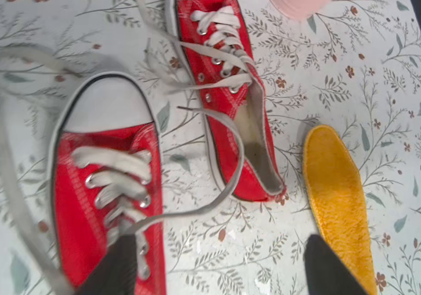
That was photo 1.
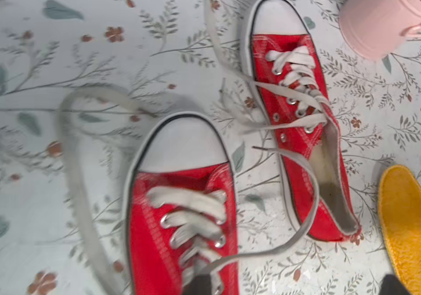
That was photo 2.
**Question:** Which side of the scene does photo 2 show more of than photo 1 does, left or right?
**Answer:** Left

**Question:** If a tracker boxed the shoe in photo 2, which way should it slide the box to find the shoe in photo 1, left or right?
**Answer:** Left

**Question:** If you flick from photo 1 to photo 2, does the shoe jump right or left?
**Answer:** Right

